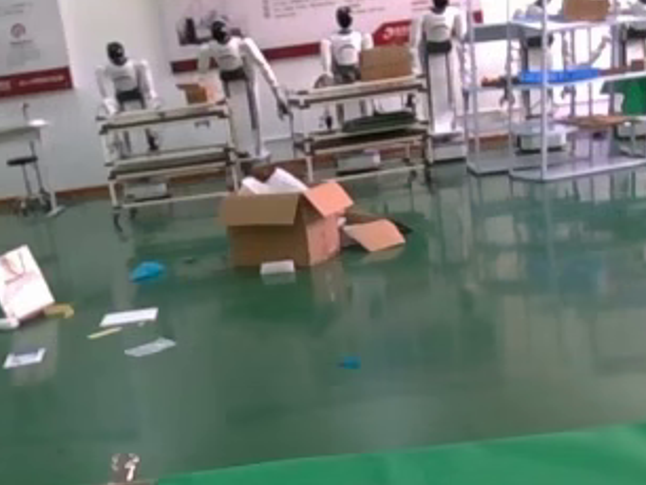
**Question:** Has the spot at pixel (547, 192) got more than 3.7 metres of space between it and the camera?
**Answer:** yep

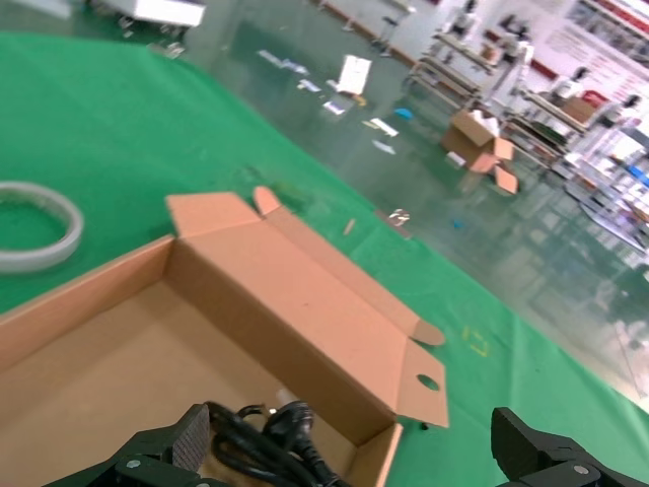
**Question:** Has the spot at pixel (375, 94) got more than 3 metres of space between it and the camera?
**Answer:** yep

